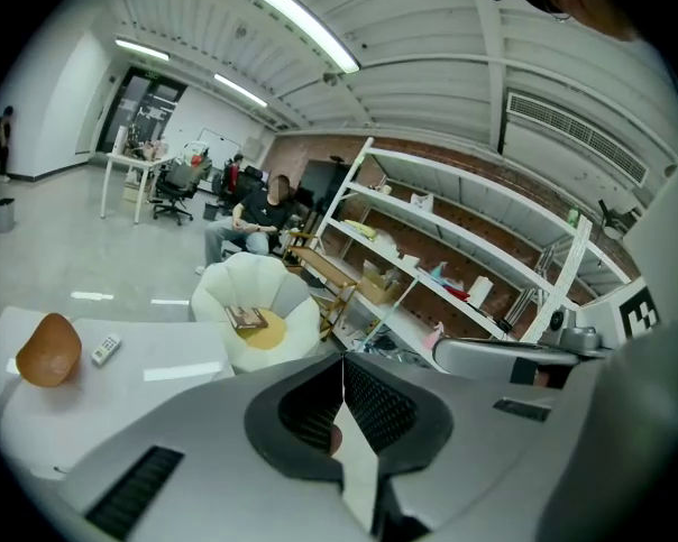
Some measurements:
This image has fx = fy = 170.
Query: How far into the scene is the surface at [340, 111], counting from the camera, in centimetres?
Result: Roughly 242.7 centimetres
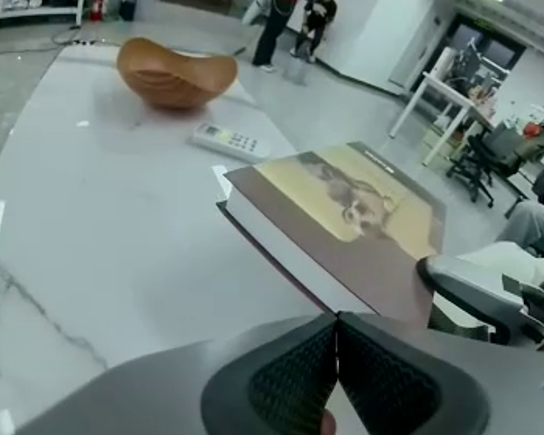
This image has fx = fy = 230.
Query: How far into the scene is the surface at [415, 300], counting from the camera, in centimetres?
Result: Roughly 13.0 centimetres
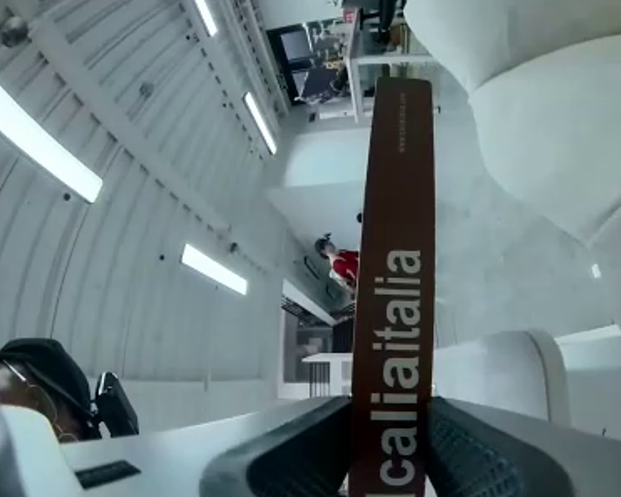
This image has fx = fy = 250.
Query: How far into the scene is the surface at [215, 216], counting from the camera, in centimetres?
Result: Roughly 355.1 centimetres
